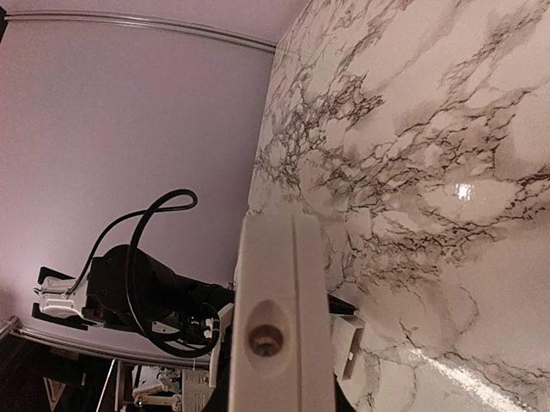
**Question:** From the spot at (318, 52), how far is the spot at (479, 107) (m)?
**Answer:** Roughly 0.349 meters

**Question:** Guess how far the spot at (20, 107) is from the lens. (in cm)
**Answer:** Roughly 64.5 centimeters

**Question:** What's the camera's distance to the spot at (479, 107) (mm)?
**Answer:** Roughly 147 millimeters

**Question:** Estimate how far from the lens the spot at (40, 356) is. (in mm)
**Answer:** Roughly 755 millimeters

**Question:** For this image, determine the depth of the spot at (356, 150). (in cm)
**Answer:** Roughly 29.5 centimeters

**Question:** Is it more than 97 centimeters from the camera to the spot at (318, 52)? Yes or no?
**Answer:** No

